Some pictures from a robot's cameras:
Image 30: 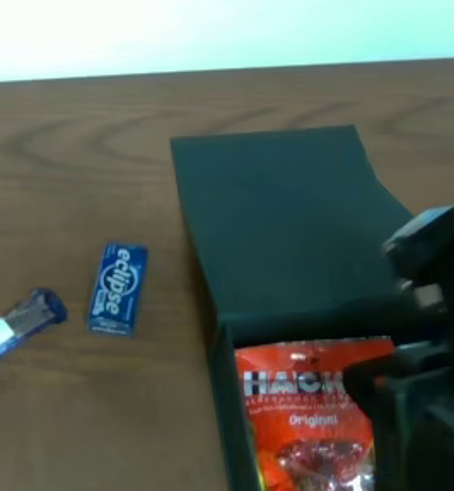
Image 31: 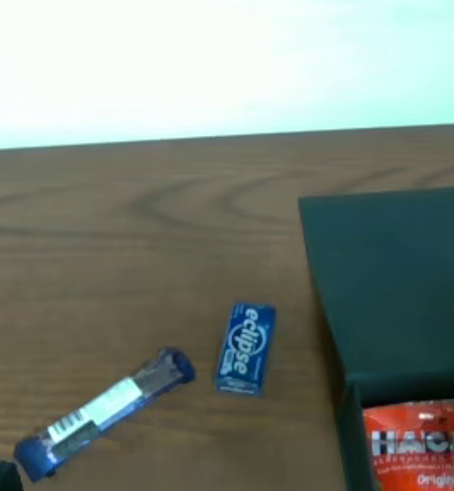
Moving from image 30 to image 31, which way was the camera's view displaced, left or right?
left
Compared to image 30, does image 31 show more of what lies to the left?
yes
